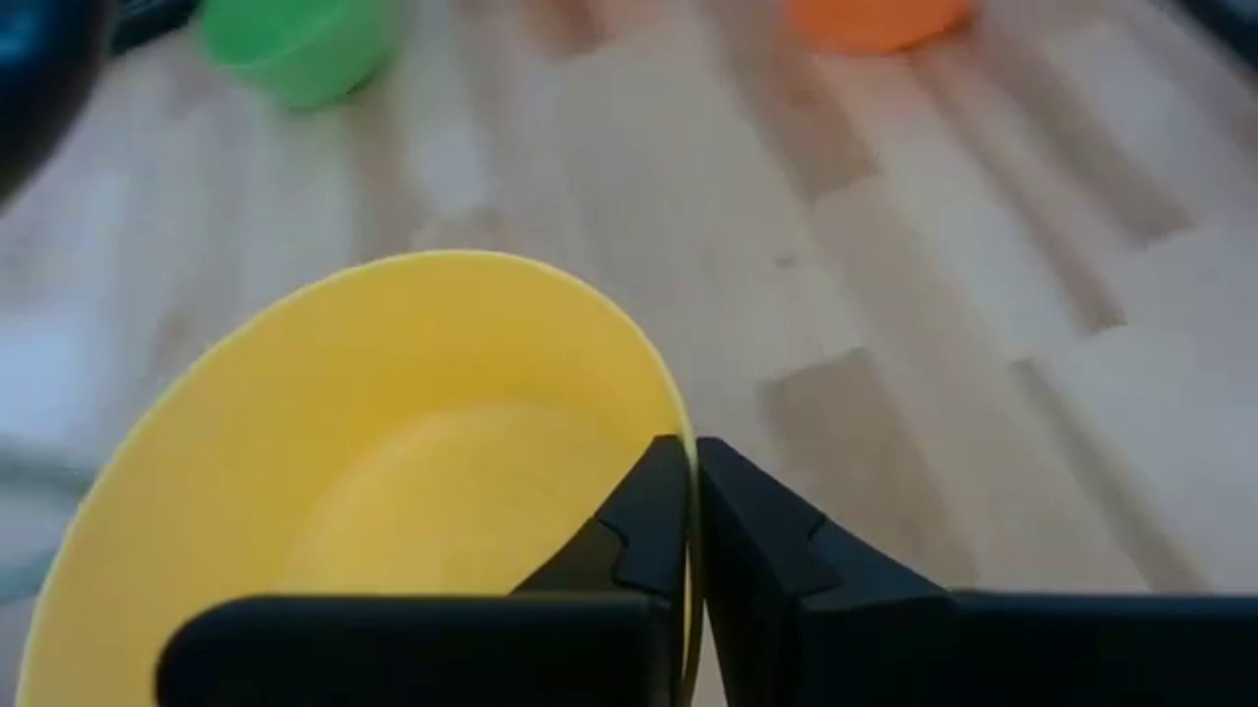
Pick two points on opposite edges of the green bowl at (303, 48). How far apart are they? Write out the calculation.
Real size ≈ 10.9 cm
Edges: (211, 54), (390, 54)
Size in pixels = 390 - 211 = 179 px
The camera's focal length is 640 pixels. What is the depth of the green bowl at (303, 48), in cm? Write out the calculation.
Distance = focal length × real size / size in pixels = 640 × 10.9 / 179 = 39.0 cm
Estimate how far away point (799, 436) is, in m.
0.24
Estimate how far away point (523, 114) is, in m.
0.35
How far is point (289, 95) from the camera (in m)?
0.39
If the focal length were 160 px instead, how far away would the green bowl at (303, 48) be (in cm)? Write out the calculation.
Distance = focal length × real size / size in pixels = 160 × 10.9 / 179 = 9.7 cm
